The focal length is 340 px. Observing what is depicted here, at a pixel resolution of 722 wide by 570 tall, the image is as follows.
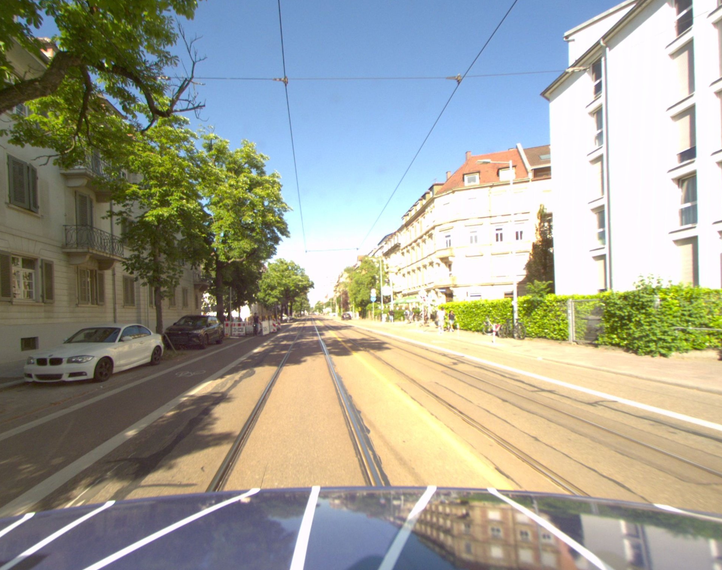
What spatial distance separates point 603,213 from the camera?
2383 centimetres

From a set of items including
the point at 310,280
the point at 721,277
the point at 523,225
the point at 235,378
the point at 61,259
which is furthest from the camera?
the point at 310,280

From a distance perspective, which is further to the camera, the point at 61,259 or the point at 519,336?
the point at 519,336

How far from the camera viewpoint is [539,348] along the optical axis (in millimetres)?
13853

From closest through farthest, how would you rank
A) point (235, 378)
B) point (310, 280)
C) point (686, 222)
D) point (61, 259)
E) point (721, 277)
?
point (235, 378) → point (61, 259) → point (721, 277) → point (686, 222) → point (310, 280)

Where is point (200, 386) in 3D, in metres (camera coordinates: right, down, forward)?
(-3.85, 2.41, 7.54)

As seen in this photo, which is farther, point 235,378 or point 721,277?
point 721,277

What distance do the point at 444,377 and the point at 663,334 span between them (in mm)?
7256

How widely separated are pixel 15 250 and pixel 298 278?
51942 millimetres

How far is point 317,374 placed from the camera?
8.87m

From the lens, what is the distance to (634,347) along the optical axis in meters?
11.8

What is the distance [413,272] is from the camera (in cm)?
5485

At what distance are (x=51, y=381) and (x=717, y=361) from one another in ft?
56.4

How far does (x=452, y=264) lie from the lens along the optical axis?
4335 cm

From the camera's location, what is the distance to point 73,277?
13206 mm

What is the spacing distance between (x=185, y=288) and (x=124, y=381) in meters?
19.4

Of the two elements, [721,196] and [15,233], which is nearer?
[15,233]

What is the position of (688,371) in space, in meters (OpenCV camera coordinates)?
(7.75, 2.12, 9.18)

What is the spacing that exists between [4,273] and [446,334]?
19960 millimetres

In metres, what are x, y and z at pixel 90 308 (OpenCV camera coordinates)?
(-12.38, 1.04, 14.13)

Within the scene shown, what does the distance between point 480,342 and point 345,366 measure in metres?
8.76

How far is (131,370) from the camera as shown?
8580 mm

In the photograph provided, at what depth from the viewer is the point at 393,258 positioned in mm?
68445
